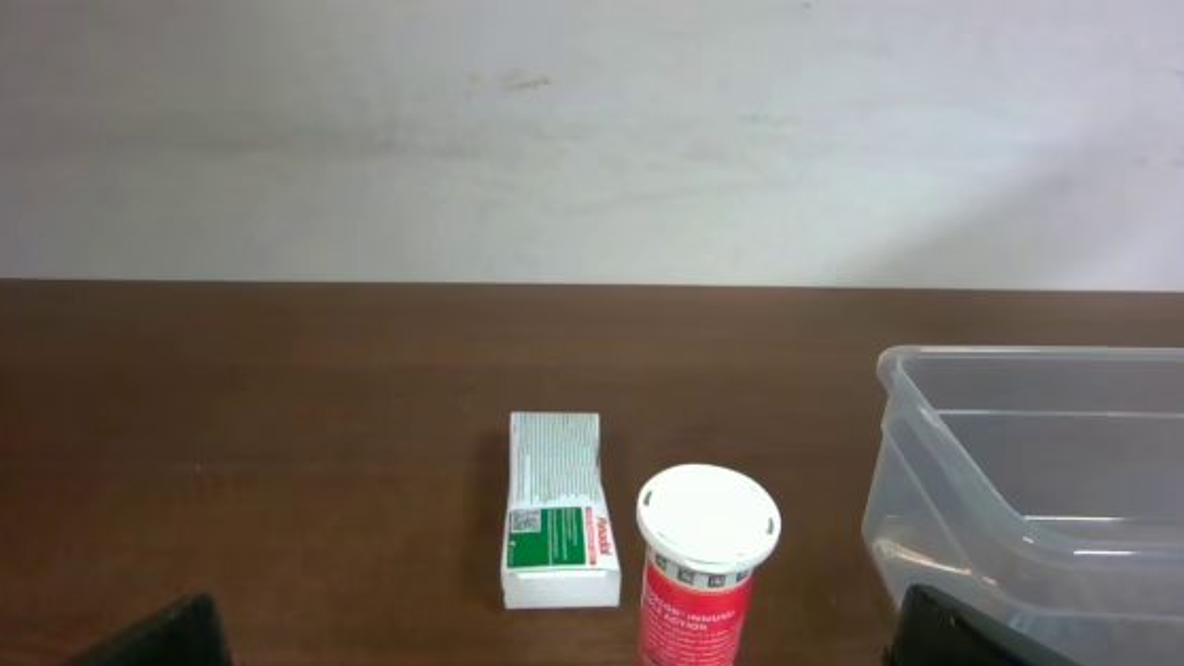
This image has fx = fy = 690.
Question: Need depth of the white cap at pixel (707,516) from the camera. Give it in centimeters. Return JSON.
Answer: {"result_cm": 16.2}

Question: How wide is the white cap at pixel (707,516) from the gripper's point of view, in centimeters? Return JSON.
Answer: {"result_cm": 3.3}

